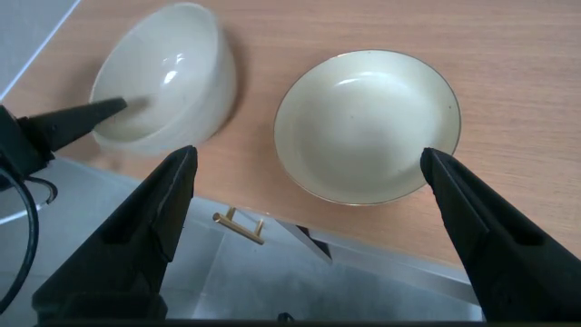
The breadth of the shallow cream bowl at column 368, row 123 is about 16.9 cm.
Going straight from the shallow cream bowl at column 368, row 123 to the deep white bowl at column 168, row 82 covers 27.1 cm.
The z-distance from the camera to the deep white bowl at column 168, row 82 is 39.8 cm.
